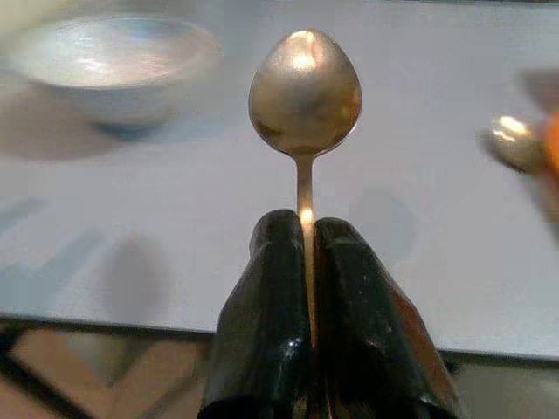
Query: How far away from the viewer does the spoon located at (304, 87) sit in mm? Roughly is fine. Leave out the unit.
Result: 120
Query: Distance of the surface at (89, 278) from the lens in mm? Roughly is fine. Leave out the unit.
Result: 216
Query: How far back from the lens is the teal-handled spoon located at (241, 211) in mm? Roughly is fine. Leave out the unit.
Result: No teal-handled spoon visible.
